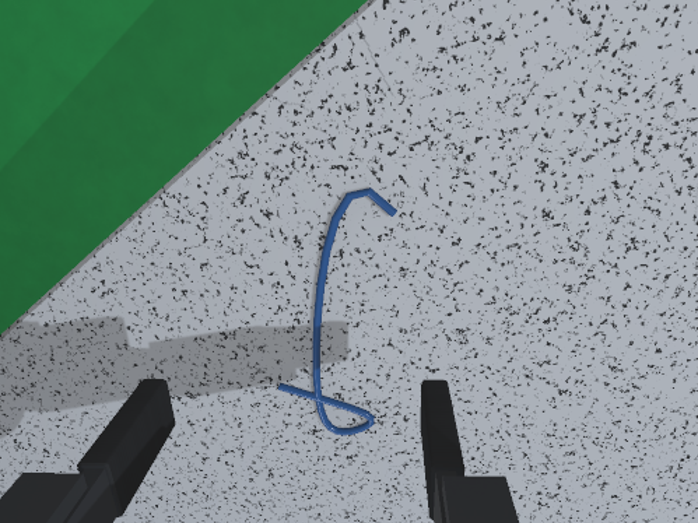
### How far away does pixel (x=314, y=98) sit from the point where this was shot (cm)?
18.2 cm

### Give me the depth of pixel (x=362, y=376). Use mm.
230 mm

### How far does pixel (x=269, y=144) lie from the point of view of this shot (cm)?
19.1 cm

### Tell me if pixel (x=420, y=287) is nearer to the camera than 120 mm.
no

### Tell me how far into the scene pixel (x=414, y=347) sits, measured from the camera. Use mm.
220 mm

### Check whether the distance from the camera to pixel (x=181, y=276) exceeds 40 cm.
no

